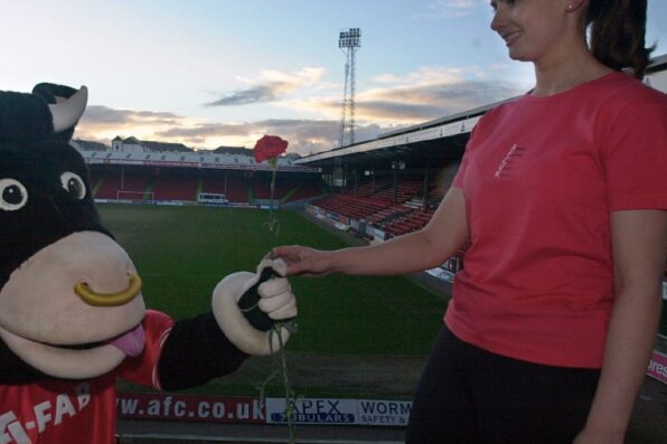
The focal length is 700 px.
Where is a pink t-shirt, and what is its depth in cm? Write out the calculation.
Position in the image: (559, 214)
Opposite edges: (496, 352), (623, 75)
Span in the image = sqrt((623 - 496)^2 + (352 - 75)^2) = 305 px
True span: about 57.0 cm
Distance = focal length * true span / span in the image = 700 * 57.0 / 305 = 130.8 cm
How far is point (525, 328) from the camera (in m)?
1.33
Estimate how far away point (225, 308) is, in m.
1.87
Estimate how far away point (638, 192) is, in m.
1.20
